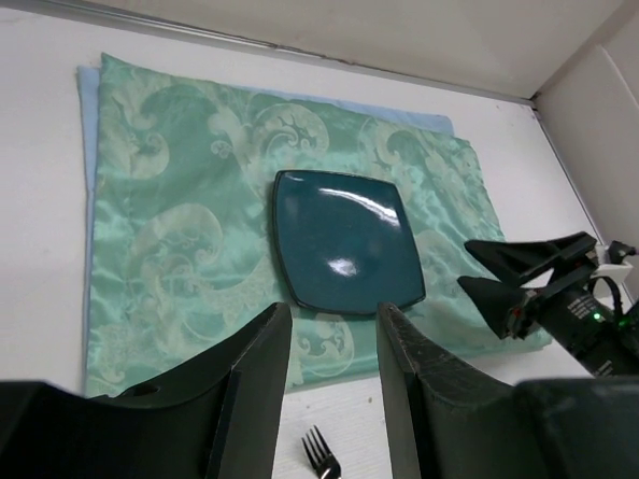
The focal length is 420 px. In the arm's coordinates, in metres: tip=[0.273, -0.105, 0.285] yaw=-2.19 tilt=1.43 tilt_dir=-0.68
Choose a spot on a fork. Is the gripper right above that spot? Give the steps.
Fork: pixel (328, 470)
Spot straight below the gripper: (210, 425)
Error right in the picture ≈ 0.113 m
Error up in the picture ≈ -0.033 m
Picture right, in the arm's axes = (cos(yaw), sin(yaw)) = (cos(-2.19), sin(-2.19)) = (-0.580, -0.814)
Picture up, in the arm's axes = (-sin(yaw), cos(yaw)) = (0.814, -0.580)
Move = error right * picture right + error up * picture up = 0.113 * (-0.580, -0.814) + (-0.033) * (0.814, -0.580) = (-0.092, -0.073) m
New position = tip + move = (0.273, -0.105) + (-0.092, -0.073) = (0.181, -0.178) m
Distance to move = sqrt((-0.092)^2 + (-0.073)^2) = 0.117 m
Lined up (within 0.02 m)? 0.117 >= 0.02, so no
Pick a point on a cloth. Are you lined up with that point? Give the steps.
Cloth: pixel (192, 151)
Spot straight below the gripper: (210, 425)
Error right in the picture ≈ -0.067 m
Error up in the picture ≈ 0.283 m
Picture right, in the arm's axes = (cos(yaw), sin(yaw)) = (cos(-2.19), sin(-2.19)) = (-0.580, -0.814)
Picture up, in the arm's axes = (-sin(yaw), cos(yaw)) = (0.814, -0.580)
Move = error right * picture right + error up * picture up = -0.067 * (-0.580, -0.814) + 0.283 * (0.814, -0.580) = (0.269, -0.110) m
New position = tip + move = (0.273, -0.105) + (0.269, -0.110) = (0.542, -0.215) m
Distance to move = sqrt(0.269^2 + (-0.110)^2) = 0.291 m
Lined up (within 0.02 m)? 0.291 >= 0.02, so no
